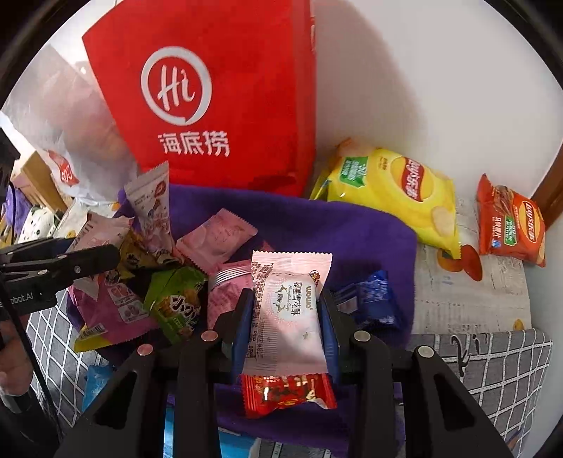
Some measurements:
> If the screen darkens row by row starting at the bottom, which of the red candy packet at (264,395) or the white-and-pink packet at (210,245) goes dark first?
The red candy packet.
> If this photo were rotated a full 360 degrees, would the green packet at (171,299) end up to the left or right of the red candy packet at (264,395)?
Left.
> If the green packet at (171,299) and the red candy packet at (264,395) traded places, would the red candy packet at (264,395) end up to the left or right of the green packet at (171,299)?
Left.
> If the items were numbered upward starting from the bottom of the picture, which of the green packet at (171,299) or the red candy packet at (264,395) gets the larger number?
The green packet.
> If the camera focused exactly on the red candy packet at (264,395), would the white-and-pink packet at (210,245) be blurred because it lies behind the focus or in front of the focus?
Behind the focus.
